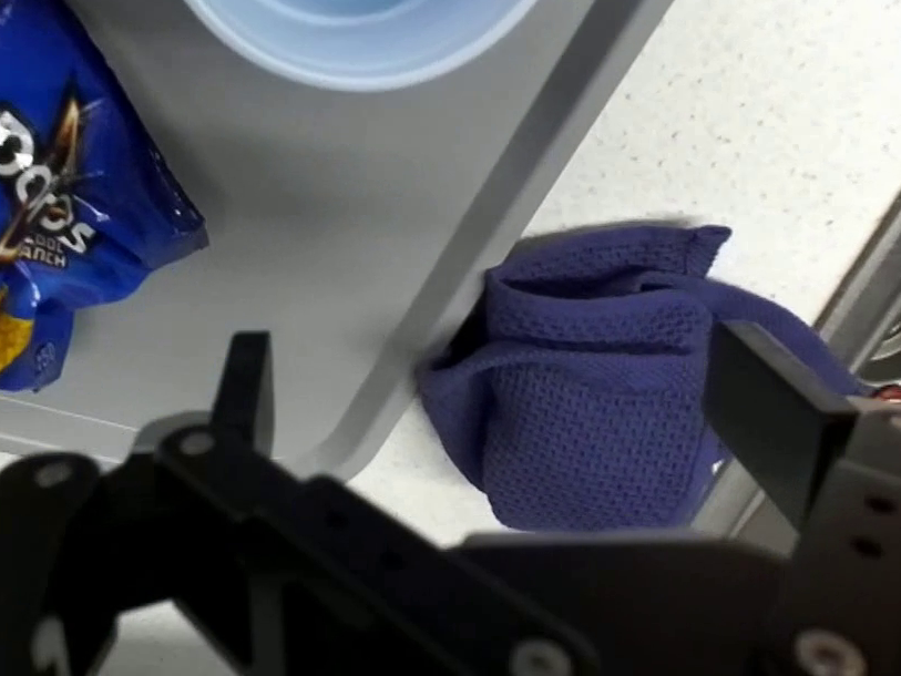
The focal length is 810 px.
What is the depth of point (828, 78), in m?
0.34
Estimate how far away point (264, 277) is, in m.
0.36
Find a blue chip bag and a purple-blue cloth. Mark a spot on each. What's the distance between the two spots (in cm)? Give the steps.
Blue chip bag: pixel (13, 214), depth ≈ 27.9 cm
Purple-blue cloth: pixel (565, 383), depth ≈ 34.6 cm
Difference in the image plane ≈ 22.0 cm
Depth difference = 34.6 − 27.9 = 6.7 cm
Straight-line distance = √(difference in the image plane² + depth difference²) = √(22.0² + 6.7²) = 23.0 cm
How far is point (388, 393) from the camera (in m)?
0.39
